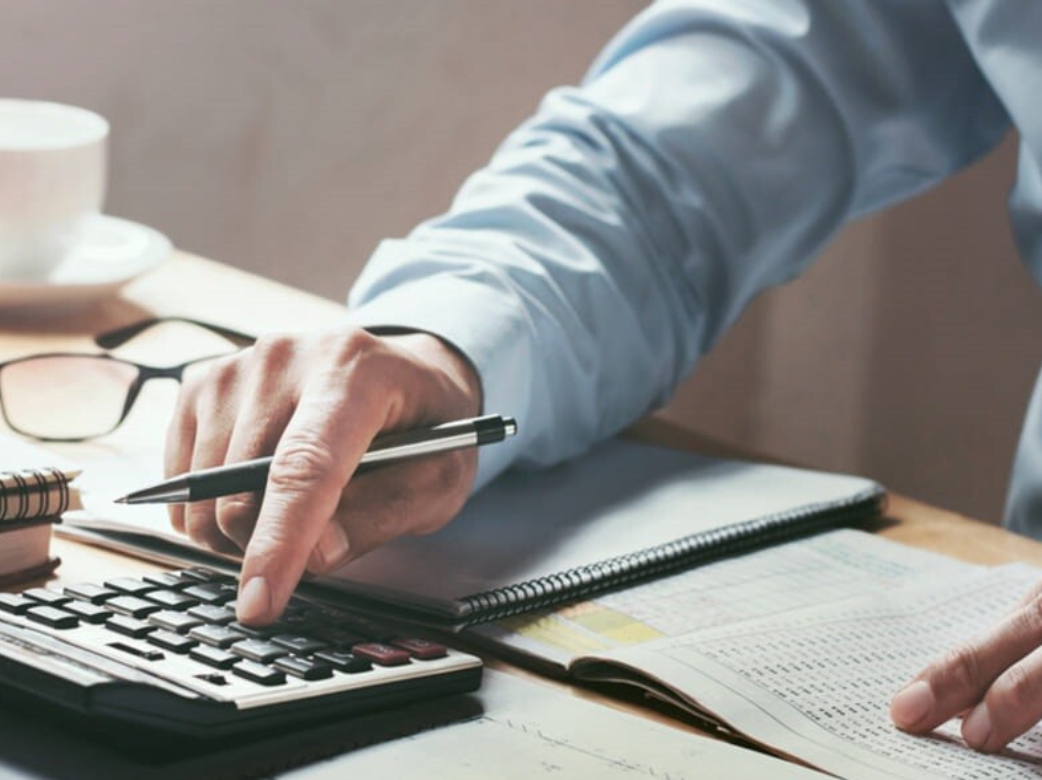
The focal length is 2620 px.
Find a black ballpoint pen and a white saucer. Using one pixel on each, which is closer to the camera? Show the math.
Black ballpoint pen: at (371, 459), depth ~ 83.7 cm
White saucer: at (55, 288), depth ~ 112.9 cm
Comparison: 83.7 < 112.9
Answer: black ballpoint pen
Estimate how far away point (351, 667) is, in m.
0.73
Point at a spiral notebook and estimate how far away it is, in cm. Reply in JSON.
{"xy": [547, 528], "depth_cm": 89.3}
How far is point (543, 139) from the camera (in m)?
1.10
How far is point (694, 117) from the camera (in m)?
1.10
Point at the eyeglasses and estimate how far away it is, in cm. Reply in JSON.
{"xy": [78, 384], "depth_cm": 104.5}
